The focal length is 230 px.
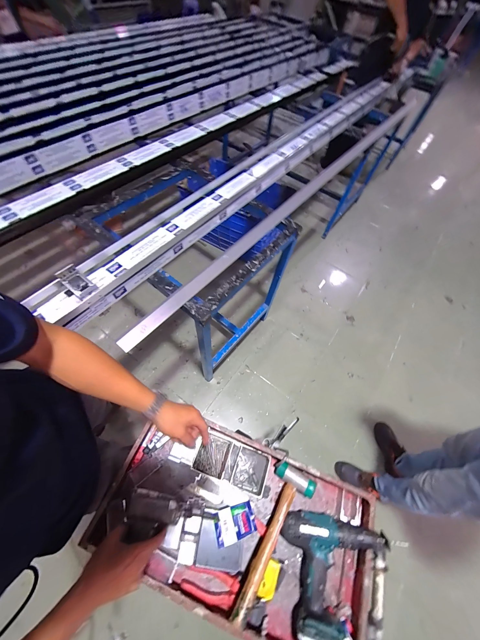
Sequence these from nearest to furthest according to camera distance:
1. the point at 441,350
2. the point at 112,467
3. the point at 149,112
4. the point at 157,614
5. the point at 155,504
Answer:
the point at 155,504
the point at 112,467
the point at 157,614
the point at 149,112
the point at 441,350

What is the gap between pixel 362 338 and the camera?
162.2cm

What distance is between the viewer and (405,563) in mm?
1109

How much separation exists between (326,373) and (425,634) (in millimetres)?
1128

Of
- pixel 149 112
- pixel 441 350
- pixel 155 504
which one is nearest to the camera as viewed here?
pixel 155 504

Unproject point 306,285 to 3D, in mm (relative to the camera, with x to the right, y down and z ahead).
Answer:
(521, -274, 1793)

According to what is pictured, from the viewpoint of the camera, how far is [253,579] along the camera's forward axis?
0.506 meters

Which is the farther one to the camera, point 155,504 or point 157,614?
point 157,614

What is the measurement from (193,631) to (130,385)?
47.54 inches

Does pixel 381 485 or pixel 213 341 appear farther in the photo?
pixel 213 341

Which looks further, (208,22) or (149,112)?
(208,22)

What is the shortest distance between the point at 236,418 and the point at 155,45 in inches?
101.12

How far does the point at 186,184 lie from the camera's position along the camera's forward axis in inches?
66.83

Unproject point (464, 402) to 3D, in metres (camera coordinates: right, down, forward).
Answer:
(1.370, 0.504, 1.388)

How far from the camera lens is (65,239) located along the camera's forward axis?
180.2cm

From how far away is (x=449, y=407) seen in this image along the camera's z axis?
136.1 centimetres

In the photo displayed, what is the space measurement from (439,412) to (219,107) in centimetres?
223.8

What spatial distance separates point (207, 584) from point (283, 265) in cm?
111.0

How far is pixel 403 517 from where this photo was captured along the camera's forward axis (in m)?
1.180

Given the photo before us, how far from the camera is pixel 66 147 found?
1002mm

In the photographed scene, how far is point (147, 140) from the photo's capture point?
1143 millimetres

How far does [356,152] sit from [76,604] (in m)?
1.830

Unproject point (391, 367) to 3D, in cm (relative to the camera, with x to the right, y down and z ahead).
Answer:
(101.3, 31.5, 152.3)
